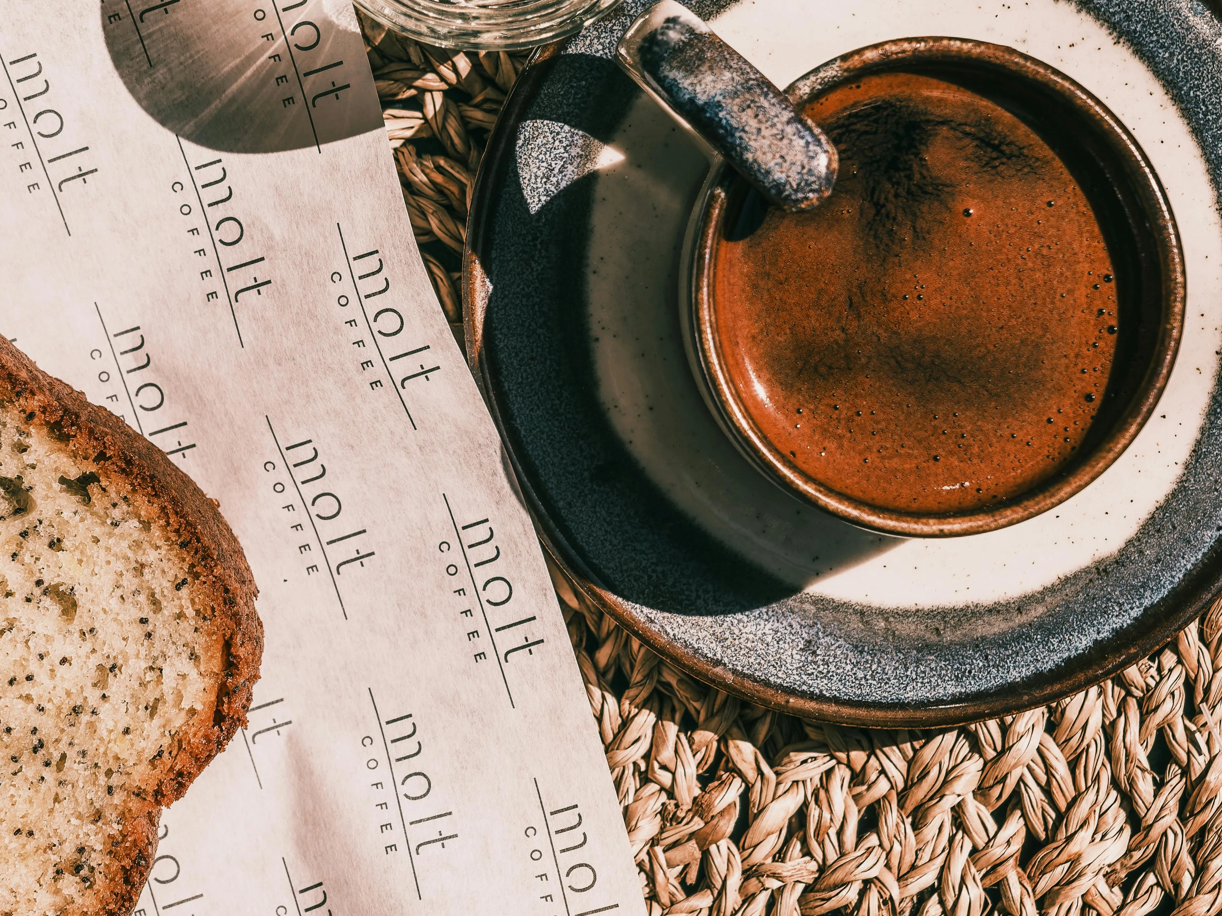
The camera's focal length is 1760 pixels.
1. Depth estimate for the saucer at x=638, y=375, please. [inches] Format: JSON
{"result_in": 11.3}
2. What's the z-distance of the coffee cup at x=916, y=274 from the camera, in inches? Format: JSON
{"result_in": 10.8}
3. Roughly how far is the coffee cup at x=916, y=274 from the saucer at x=638, y=375 in the actual scene, in inches? Format: JSON
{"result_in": 1.8}
4. Give the 3D distance separating the surface at x=10, y=713 and the surface at x=216, y=29. [inches] Format: JSON
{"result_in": 4.7}
5. Straight-line distance, the surface at x=1010, y=572 to the surface at x=765, y=241, in inches? Format: JSON
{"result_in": 2.7}
6. Depth to the surface at x=1010, y=572, please. [inches] Format: JSON
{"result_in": 11.2}
7. How much distance separates the camera from the surface at x=216, y=29, in inches? Format: JSON
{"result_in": 11.7}
